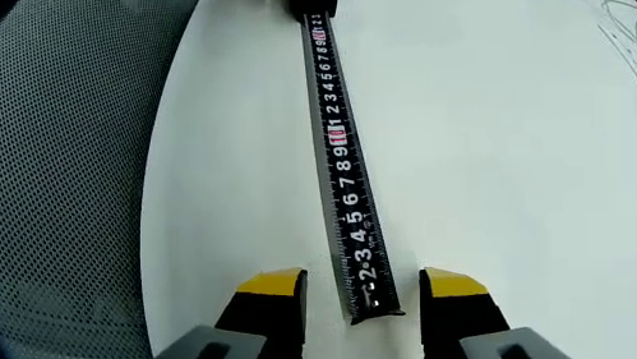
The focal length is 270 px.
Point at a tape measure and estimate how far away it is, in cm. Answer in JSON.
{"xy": [363, 271], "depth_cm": 12.2}
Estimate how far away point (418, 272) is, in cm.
13.3
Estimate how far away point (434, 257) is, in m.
0.137
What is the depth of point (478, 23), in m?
0.237
